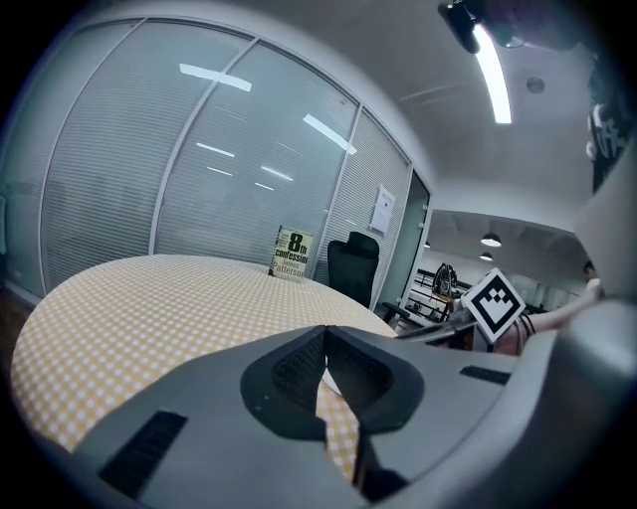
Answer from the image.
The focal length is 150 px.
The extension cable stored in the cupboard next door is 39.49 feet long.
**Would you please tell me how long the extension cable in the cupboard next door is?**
The extension cable is 39.49 feet long.

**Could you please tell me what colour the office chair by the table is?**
It is black.

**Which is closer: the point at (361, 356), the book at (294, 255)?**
point at (361, 356)

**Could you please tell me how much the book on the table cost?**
Sorry, I can't tell its price.

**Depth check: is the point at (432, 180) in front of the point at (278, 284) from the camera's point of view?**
No.

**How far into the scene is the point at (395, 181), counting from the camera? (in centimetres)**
157.0

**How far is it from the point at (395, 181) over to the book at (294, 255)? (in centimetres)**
159.1

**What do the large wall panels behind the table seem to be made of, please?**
They seem to be glass.

